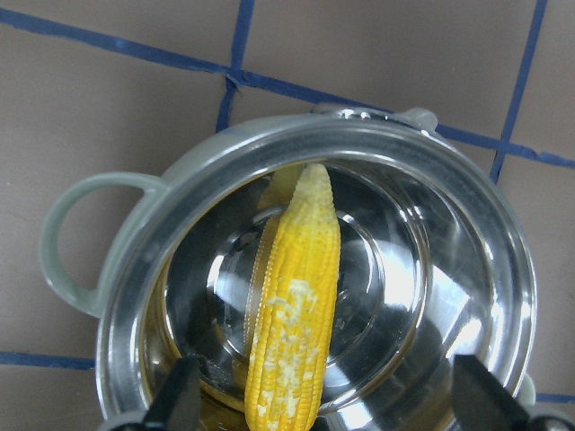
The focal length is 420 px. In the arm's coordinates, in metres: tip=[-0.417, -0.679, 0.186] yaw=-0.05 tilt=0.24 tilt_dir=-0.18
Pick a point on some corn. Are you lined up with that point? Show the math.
Corn: pixel (292, 334)
Going straight down, the gripper lands at: (273, 290)
Error right in the picture ≈ 0.009 m
Error up in the picture ≈ -0.027 m
Picture right, in the arm's axes = (cos(yaw), sin(yaw)) = (cos(-0.05), sin(-0.05)) = (0.999, -0.050)
Picture up, in the arm's axes = (-sin(yaw), cos(yaw)) = (0.050, 0.999)
Move = error right × picture right + error up × picture up = 0.009 × (0.999, -0.050) + (-0.027) × (0.050, 0.999) = (0.008, -0.027) m
Target = tip + move = (-0.417, -0.679) + (0.008, -0.027) = (-0.409, -0.706) m
Length of the move = √(0.008² + (-0.027)²) = 0.028 m
Lined up (within 0.02 m)? 0.028 ≥ 0.02, so no
